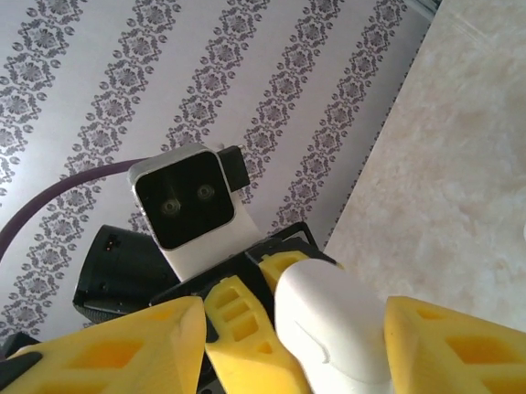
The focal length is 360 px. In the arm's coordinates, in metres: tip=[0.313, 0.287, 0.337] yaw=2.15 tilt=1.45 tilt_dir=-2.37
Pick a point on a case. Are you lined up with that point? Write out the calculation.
Case: at (334, 329)
Where the gripper would land if lowered vertically: (327, 324)
Error right in the image ≈ 0.002 m
Error up in the image ≈ -0.001 m
Image right, in the arm's axes = (cos(yaw), sin(yaw)) = (cos(2.15), sin(2.15)) = (-0.547, 0.837)
Image up, in the arm's axes = (-sin(yaw), cos(yaw)) = (-0.837, -0.547)
Move = error right × image right + error up × image up = 0.002 × (-0.547, 0.837) + (-0.001) × (-0.837, -0.547) = (0.000, 0.002) m
New position = tip + move = (0.313, 0.287) + (0.000, 0.002) = (0.313, 0.289) m
Length of the move = √(0.000² + 0.002²) = 0.002 m
Lined up (within 0.02 m)? 0.002 < 0.02, so yes
